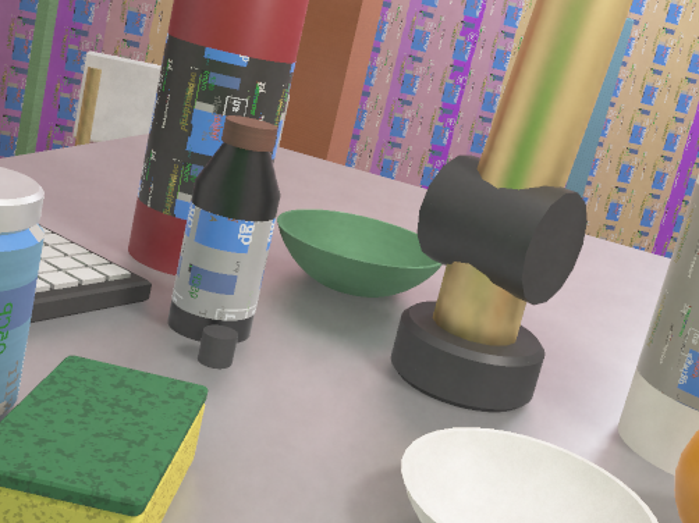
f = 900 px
Prompt: What's the range from the camera to the sponge at (x=78, y=473)? I need it in centimetres.
Response: 31.5

Prompt: is the bottle at (x=227, y=27) behind the bowl at (x=359, y=245) depth-wise
Response: no

Prompt: How far from the camera would you say the point at (x=518, y=253) is? I need it in centimetres.
Response: 48.5

